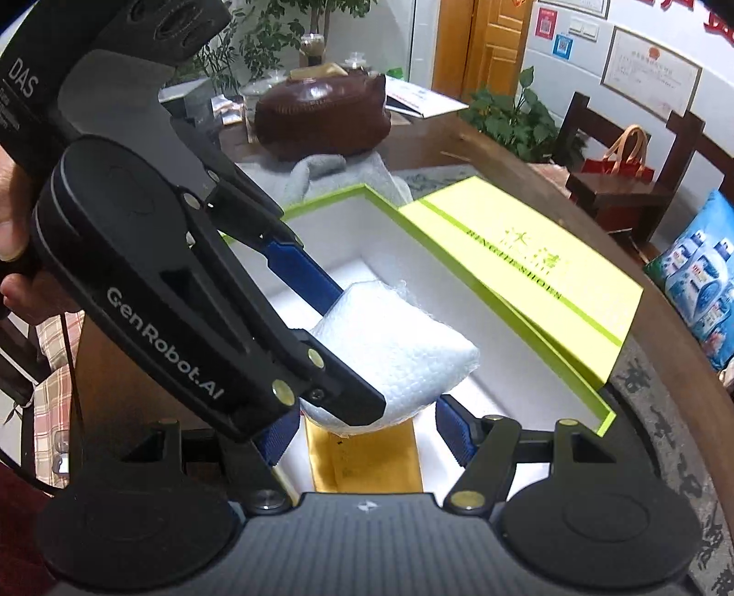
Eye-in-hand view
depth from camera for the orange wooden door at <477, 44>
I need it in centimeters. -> 184.5 cm
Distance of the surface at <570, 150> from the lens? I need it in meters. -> 1.214 m
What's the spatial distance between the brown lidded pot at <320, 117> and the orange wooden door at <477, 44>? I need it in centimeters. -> 243.5 cm
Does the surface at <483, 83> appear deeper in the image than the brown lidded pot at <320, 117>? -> yes
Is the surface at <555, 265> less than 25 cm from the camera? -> no
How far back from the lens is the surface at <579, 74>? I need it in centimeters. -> 102.7 cm
